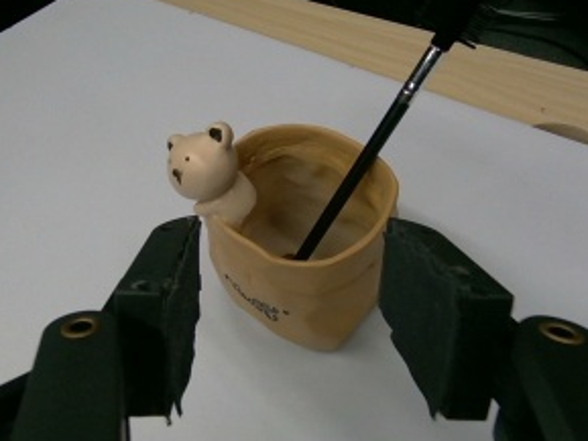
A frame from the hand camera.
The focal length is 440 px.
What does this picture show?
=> A robot's or hand-held gripper has its dark fingers on either side of a tan bear-themed cup holding a thin dark stick.
The surface at [340, 31] or the surface at [39, 198]: which one is farther away from the camera? Tell me briefly.
=> The surface at [340, 31], by depth.
Estimate how far the surface at [574, 354] lies from the surface at [245, 88] in the physical scene. Roughly is fine. Tell me briefly.
=> Just about 12 inches.
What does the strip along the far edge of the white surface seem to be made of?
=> It seems to be made of light-coloured wood.
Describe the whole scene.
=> A tan cup decorated with a small bear figure stands on a white surface, with a thin dark stick leaning inside it. Two dark gripper fingers reach in from the left and right sides of the cup. A strip of light wood runs along the edge of the surface in the background.
In terms of depth, which comes first from the camera: the surface at [357, 47] or the tan bear cup @ [306, 242]? Tell me briefly.
=> The tan bear cup @ [306, 242] is closest.
